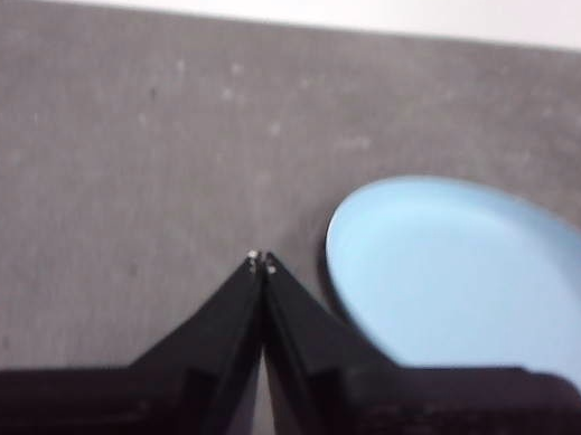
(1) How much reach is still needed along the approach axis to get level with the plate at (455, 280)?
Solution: Roughly 0.176 m
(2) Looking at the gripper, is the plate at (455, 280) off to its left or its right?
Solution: Right
